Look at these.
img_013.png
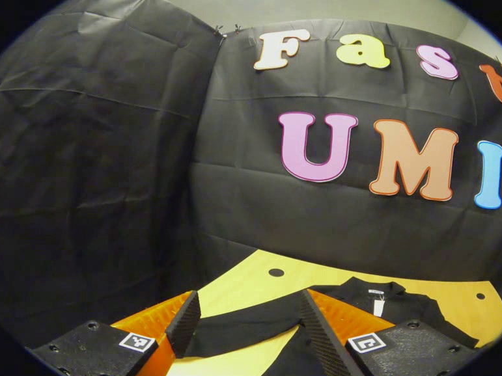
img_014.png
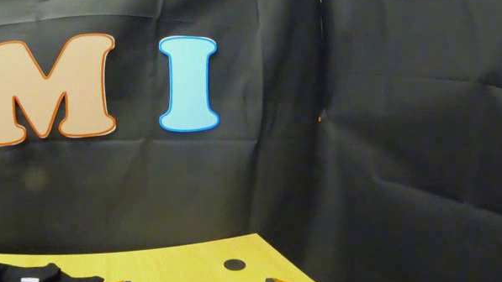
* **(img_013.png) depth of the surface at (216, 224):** 0.901 metres
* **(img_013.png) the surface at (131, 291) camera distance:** 0.584 metres
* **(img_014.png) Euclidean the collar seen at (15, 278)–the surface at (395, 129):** 1.035 metres
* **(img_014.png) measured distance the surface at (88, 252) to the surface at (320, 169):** 0.771 metres
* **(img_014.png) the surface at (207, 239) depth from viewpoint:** 0.729 metres
